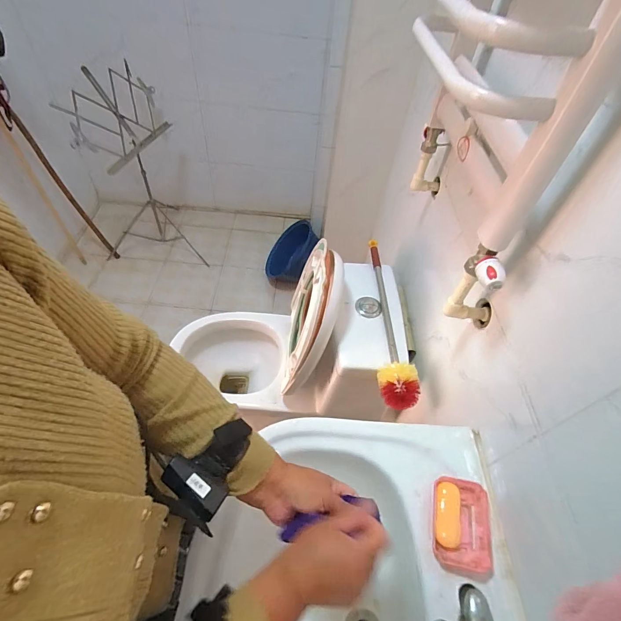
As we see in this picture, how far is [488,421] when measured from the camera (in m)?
0.589

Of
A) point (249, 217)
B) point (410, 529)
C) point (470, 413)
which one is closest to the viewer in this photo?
point (410, 529)

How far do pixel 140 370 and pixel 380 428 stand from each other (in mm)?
419

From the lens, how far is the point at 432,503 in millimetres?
547

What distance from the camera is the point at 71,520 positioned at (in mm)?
194

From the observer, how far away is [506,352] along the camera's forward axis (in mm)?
567

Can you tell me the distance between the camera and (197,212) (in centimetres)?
229.8

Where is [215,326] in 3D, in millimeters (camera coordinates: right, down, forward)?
(-343, 60, 1279)

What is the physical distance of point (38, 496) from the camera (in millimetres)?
181

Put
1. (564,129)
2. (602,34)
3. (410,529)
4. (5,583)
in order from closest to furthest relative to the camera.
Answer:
(5,583), (602,34), (564,129), (410,529)

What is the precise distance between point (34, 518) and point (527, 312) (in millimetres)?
585

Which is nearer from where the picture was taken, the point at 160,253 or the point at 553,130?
the point at 553,130

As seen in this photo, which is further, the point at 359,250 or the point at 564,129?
the point at 359,250

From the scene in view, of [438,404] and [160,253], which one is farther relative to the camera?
[160,253]

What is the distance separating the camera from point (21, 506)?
17.3cm

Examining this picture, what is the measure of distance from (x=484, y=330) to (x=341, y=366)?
344mm

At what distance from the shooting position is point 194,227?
7.097ft

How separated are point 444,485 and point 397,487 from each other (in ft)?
0.240

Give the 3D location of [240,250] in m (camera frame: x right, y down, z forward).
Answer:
(-0.411, -0.351, 2.067)

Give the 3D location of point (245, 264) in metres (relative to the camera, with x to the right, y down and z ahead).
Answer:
(-0.371, -0.265, 2.019)

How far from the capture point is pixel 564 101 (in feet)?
1.199

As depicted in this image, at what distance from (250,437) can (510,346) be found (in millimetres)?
424

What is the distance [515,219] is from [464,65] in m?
0.405
